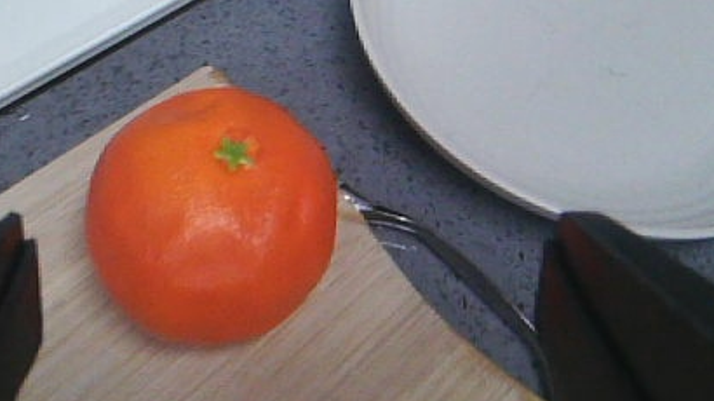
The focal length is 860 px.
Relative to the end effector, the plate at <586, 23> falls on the right.
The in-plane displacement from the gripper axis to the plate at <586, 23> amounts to 0.128 metres to the right and 0.035 metres down.
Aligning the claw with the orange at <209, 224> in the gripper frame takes 0.019 metres to the left and 0.041 metres down.
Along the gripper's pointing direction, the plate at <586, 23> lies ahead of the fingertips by 0.249 metres.
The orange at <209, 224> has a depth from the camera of 0.220 metres.
